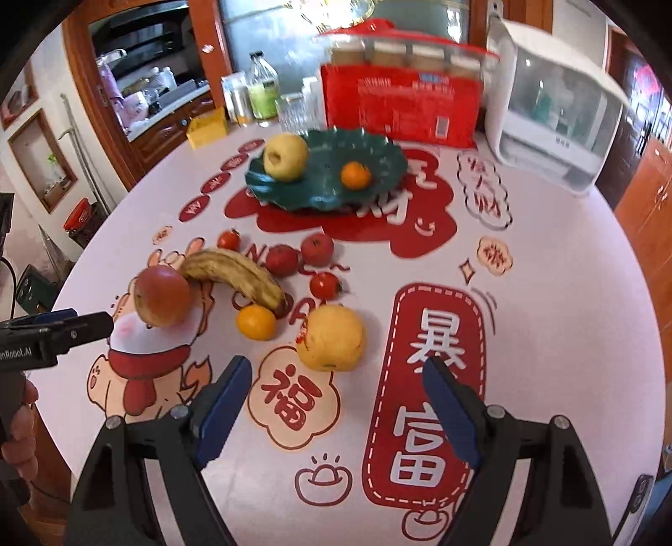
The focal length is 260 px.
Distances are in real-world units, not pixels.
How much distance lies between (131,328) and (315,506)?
28.4 centimetres

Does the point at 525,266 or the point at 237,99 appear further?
the point at 237,99

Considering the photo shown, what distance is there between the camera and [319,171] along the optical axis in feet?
1.156

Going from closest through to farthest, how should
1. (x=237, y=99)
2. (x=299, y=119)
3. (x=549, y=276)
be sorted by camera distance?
(x=549, y=276)
(x=299, y=119)
(x=237, y=99)

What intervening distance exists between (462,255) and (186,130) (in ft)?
5.602

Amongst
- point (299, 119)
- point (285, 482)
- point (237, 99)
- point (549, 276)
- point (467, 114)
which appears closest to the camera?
point (285, 482)

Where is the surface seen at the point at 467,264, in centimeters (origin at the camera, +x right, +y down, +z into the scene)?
(14.4, -2.7, 25.6)

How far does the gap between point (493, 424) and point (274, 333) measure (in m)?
0.199

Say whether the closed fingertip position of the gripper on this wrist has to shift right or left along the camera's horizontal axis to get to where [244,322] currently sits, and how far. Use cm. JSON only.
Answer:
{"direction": "left", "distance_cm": 8.0}

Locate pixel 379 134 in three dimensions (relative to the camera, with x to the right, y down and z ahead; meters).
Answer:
(0.073, -0.263, 0.376)

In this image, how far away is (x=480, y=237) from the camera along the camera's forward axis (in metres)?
0.275

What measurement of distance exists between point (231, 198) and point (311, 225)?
15.1cm

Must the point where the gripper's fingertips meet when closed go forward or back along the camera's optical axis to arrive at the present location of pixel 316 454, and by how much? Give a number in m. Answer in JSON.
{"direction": "forward", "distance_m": 0.042}

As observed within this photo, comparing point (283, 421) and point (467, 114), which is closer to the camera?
point (283, 421)

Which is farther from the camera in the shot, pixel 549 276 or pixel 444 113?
pixel 444 113

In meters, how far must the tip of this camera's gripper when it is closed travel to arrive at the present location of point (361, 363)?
0.088

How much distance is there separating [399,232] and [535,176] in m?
0.359

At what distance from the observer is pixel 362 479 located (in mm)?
158

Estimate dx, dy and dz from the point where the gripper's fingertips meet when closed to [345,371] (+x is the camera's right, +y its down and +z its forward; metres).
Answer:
(0.006, 0.032, 0.077)

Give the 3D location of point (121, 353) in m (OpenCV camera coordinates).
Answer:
(-0.264, 0.079, 0.224)

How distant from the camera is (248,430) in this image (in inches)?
7.21

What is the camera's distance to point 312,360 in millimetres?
179

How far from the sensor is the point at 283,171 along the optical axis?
311 mm

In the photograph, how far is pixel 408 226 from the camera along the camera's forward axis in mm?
291

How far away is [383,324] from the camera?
0.228 m

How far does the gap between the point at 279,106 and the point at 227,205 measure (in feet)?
1.052

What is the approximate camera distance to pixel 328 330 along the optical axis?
0.177m
